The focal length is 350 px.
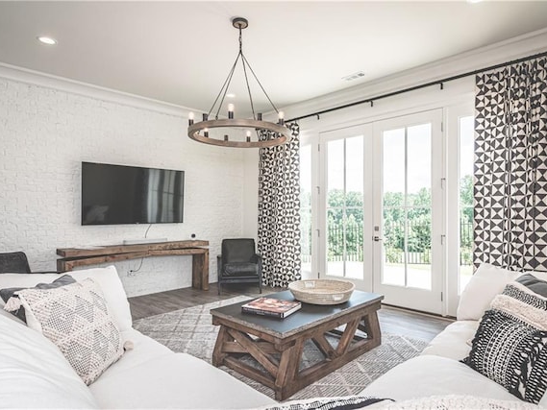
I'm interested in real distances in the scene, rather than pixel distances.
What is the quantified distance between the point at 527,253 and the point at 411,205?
1.28 metres

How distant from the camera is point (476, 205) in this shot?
342 cm

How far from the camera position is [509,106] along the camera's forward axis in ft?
10.6

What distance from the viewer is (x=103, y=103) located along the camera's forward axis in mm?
4782

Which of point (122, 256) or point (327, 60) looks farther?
point (122, 256)

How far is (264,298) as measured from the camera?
277cm

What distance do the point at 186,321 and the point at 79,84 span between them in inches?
128

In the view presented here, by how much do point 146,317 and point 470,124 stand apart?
4129 mm

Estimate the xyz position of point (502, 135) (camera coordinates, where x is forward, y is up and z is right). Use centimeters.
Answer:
(326, 67, 222)

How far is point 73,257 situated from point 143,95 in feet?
7.73

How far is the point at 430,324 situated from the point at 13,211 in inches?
188

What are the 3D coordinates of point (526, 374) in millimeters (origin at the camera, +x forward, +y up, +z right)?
(1359, -688, 1023)

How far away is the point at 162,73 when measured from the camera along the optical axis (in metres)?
4.11

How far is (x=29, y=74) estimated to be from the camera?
4.15 m

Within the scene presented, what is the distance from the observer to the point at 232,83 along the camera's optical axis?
4.40m

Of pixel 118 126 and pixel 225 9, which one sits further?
pixel 118 126

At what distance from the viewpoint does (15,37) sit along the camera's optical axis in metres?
3.32

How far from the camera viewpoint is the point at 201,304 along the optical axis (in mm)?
4416

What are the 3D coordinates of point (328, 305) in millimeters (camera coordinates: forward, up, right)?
(2628, -770, 420)

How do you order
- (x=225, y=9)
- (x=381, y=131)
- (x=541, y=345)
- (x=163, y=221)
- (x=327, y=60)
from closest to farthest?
(x=541, y=345), (x=225, y=9), (x=327, y=60), (x=381, y=131), (x=163, y=221)

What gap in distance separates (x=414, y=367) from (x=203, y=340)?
2.06 metres

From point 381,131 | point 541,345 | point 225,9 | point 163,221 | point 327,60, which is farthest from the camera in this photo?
point 163,221

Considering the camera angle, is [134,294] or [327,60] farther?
[134,294]
